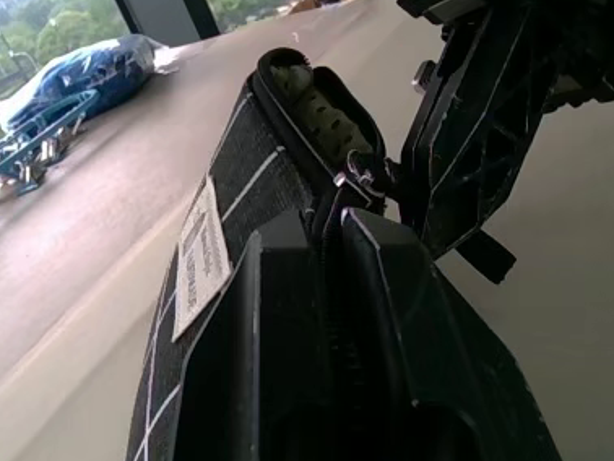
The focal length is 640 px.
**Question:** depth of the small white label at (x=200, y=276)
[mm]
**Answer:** 145 mm

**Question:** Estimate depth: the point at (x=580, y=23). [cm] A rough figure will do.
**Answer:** 16 cm

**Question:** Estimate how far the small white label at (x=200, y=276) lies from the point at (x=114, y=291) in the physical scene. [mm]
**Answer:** 163 mm

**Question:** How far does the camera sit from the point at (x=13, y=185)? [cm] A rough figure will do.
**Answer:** 49 cm

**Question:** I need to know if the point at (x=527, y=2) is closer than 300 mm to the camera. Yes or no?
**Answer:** yes

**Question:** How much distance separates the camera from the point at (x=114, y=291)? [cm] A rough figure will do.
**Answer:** 29 cm

